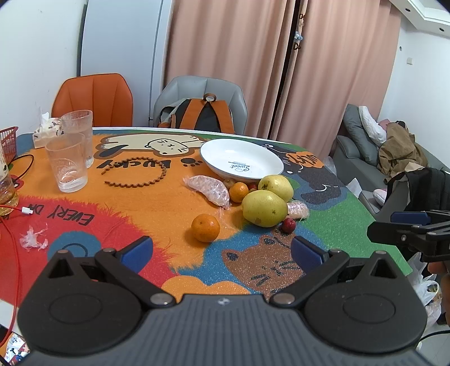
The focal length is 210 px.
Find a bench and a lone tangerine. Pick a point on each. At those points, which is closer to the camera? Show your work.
Bench: pixel (351, 220), depth: about 42.0 cm
Lone tangerine: pixel (205, 227), depth: about 29.6 cm
Depths: 29.6 < 42.0
Closer to the camera: lone tangerine
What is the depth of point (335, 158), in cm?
204.9
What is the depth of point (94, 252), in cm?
24.8
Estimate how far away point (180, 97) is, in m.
0.984
